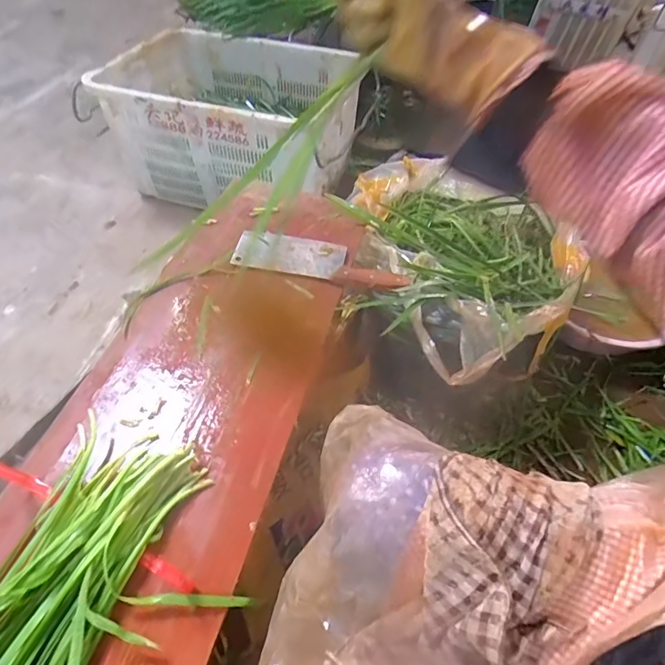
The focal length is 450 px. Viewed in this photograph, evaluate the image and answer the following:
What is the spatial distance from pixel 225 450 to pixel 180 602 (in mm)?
155

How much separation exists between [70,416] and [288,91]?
1.28 m

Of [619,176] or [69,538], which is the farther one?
[69,538]

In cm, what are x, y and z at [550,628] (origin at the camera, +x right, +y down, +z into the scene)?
(17.4, 23.6, 36.0)

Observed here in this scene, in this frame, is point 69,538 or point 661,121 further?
point 69,538

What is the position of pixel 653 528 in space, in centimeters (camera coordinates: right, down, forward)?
(26.0, 15.9, 36.7)

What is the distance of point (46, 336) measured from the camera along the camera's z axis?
105.9 centimetres

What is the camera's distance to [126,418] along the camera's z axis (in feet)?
1.76

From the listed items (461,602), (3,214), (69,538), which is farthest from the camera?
(3,214)

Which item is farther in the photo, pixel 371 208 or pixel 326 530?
pixel 371 208

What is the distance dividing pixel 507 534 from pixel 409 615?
0.368 ft

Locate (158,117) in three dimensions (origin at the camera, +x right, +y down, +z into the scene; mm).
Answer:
(-447, -555, 1165)

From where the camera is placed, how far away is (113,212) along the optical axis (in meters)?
1.40

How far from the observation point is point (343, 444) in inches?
20.24

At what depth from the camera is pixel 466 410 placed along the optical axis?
3.205 ft

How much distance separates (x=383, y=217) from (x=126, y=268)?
2.408ft

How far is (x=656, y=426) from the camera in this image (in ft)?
3.15

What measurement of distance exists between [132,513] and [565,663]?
39.9cm

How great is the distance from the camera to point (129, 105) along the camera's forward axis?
1165 millimetres

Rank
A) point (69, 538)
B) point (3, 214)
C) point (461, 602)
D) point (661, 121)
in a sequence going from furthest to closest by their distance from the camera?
point (3, 214) → point (69, 538) → point (461, 602) → point (661, 121)

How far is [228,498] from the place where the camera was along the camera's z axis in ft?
1.61

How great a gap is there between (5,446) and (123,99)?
34.00 inches

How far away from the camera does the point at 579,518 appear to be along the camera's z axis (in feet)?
1.23
